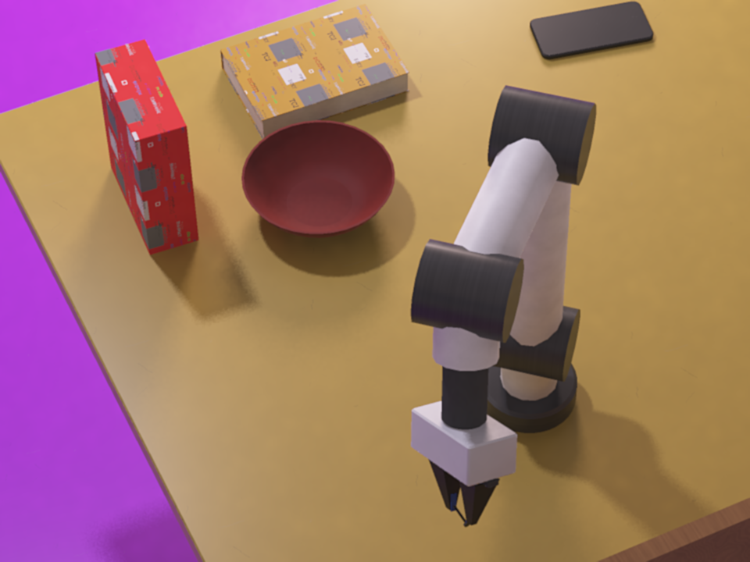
* **the box @ (x=148, y=146) observed depth:** 269cm.
* **the phone @ (x=591, y=30) observed depth:** 306cm.
* **measured depth of the book @ (x=315, y=69):** 298cm.
* **Euclidean distance the phone @ (x=591, y=30) to pixel (x=390, y=48):** 27cm.
* **distance between the box @ (x=148, y=146) and the book @ (x=315, y=69):** 36cm.
* **pixel (x=452, y=126) or pixel (x=433, y=441) farther away:** Pixel (x=452, y=126).
